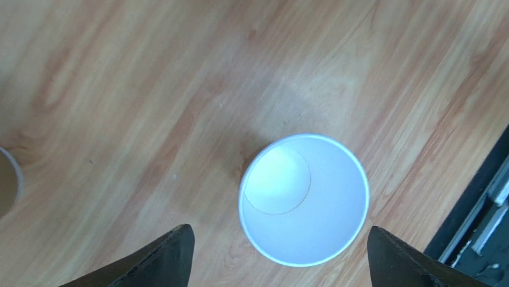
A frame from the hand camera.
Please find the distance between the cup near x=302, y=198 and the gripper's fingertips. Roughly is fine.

18 cm

